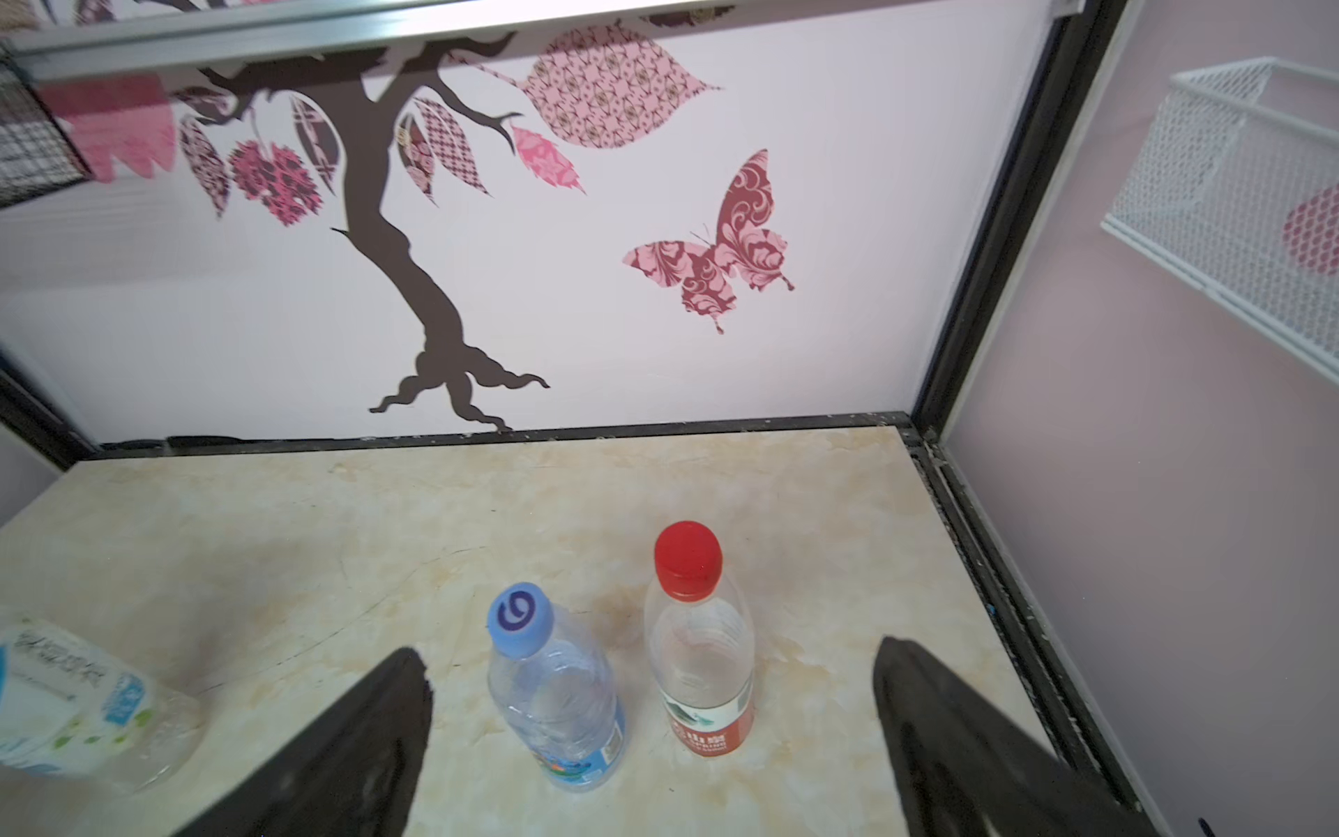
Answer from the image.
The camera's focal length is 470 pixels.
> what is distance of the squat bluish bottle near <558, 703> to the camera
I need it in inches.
10.0 in.
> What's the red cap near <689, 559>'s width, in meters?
0.031 m.
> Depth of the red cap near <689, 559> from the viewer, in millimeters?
216 mm.
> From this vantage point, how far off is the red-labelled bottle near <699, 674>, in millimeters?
254 mm.
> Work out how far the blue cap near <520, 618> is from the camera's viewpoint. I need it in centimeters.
23.7 cm.
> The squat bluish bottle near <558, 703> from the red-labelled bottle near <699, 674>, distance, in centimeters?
7.8 cm.
